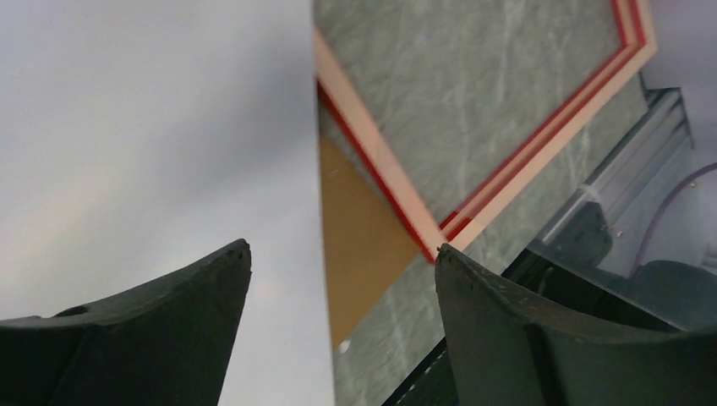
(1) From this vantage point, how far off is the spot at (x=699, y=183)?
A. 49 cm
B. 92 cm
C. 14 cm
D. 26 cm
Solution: A.
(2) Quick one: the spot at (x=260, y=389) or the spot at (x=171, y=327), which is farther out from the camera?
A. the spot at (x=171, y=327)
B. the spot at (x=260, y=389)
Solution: B.
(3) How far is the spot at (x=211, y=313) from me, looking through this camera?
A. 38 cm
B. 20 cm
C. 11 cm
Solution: C.
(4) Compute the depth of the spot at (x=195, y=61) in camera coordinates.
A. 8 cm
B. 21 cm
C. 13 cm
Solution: B.
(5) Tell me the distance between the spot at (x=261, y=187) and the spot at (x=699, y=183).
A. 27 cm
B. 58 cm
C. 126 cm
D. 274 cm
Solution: B.
